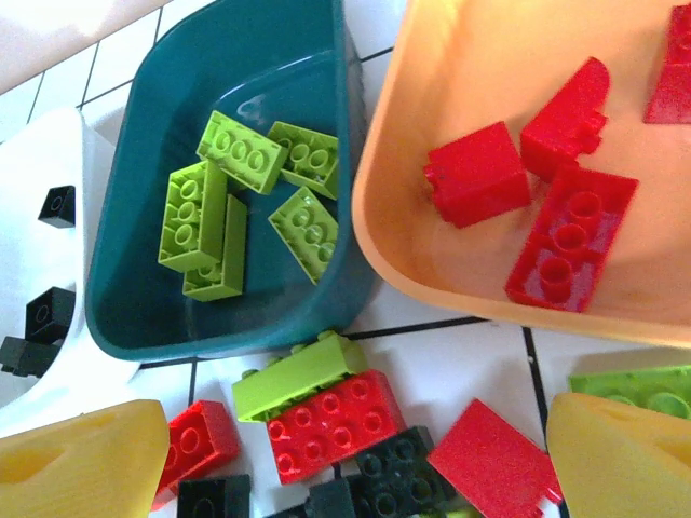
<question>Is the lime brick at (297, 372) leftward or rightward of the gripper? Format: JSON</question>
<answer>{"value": "left"}</answer>
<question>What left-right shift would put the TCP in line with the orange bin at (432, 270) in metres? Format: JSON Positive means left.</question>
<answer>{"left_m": -0.043}</answer>
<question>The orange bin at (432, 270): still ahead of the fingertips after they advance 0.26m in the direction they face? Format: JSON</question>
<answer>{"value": false}</answer>
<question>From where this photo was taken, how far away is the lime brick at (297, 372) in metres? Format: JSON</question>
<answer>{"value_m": 0.205}</answer>
